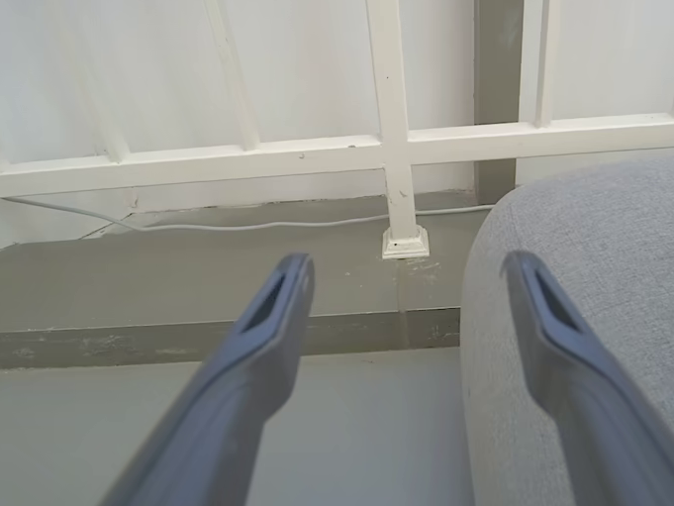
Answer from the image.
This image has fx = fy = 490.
closer to camera (the white railing near x=392, y=140 vs the seat near x=650, y=211): the seat
true distance the surface at x=83, y=5 to the white railing near x=392, y=140: 60.5 cm
depth to the surface at x=83, y=5: 84.2 cm
